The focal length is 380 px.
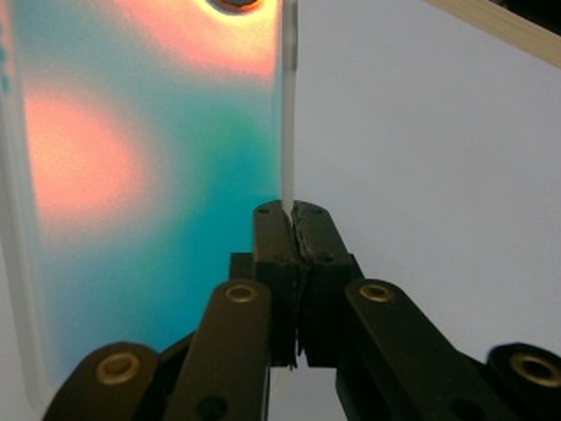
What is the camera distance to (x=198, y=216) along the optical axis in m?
0.13

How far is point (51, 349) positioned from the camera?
0.14m

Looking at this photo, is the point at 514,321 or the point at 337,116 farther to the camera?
the point at 337,116

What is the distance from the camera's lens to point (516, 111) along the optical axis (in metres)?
0.28

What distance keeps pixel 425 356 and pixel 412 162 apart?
20.7 cm

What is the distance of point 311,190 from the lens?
0.740 ft

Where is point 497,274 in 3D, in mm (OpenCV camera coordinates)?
(118, 35, 215)

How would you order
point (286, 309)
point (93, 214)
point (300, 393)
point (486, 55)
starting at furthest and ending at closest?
point (486, 55) → point (300, 393) → point (93, 214) → point (286, 309)

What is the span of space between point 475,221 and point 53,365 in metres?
0.23

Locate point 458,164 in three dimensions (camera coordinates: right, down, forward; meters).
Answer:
(0.113, -0.030, 0.251)

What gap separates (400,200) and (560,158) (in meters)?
0.12

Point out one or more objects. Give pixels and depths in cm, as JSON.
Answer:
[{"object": "phone case", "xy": [130, 176], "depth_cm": 12.0}]

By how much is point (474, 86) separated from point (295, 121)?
145 millimetres

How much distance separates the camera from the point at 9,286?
157mm

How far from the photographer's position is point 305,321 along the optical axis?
0.259 feet

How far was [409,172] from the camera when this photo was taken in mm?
242

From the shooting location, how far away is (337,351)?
7.9 cm

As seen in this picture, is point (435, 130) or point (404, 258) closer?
point (404, 258)
